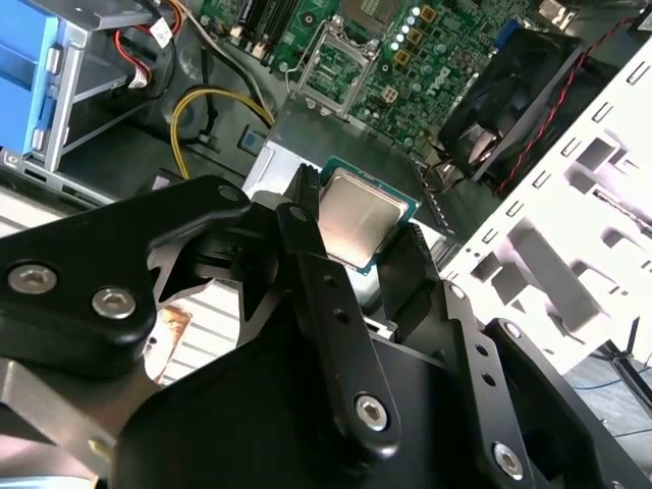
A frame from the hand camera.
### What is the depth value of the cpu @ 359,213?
5.8 in.

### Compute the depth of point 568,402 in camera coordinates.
3.6 in.

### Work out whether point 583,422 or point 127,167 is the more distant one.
Point 127,167.

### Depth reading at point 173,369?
22.6 in.

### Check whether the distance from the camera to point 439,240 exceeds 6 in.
Yes.

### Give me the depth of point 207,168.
15.3 in.

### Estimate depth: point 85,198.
9.9 in.

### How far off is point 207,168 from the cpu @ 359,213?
11.0 in.

